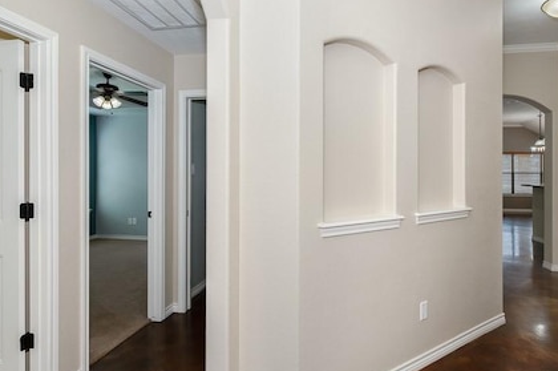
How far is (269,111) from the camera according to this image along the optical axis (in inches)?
79.0

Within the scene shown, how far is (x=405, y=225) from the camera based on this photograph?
8.52 feet

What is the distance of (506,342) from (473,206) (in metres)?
1.07

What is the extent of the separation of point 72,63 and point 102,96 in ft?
9.39

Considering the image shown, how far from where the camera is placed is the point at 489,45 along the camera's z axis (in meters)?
3.28

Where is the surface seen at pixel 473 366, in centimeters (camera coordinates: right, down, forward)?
(132, 123, 280)

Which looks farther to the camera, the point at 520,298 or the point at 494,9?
the point at 520,298

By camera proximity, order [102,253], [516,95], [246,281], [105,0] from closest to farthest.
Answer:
[246,281]
[105,0]
[516,95]
[102,253]

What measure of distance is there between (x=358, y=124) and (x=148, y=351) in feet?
7.55

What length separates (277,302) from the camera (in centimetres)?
204

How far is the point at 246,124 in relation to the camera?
2.04 meters

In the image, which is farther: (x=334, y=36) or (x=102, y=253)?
(x=102, y=253)

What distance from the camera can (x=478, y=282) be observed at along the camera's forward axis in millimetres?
3241

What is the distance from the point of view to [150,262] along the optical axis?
3.67 metres

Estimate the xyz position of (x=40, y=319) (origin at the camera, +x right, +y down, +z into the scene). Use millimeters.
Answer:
(-1394, 781, 2284)

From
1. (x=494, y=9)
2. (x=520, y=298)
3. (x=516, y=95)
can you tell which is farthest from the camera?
(x=516, y=95)

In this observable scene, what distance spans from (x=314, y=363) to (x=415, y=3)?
7.55 feet

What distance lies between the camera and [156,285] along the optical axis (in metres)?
3.66

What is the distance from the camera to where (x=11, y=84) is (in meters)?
2.19

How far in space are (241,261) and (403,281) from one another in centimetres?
114

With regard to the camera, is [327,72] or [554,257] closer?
[327,72]

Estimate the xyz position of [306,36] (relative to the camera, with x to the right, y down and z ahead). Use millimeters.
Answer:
(135, -755, 1996)

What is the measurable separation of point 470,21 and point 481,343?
2.48 m
